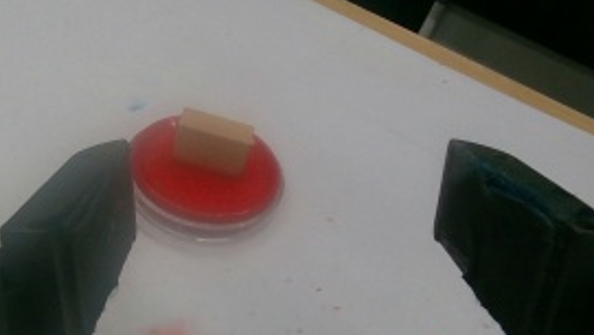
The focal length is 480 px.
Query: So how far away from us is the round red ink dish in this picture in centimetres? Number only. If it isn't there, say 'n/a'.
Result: 22.2
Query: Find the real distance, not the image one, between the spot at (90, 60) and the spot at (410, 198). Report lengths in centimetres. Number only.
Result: 21.9
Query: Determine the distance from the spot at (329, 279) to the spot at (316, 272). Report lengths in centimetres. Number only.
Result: 0.7
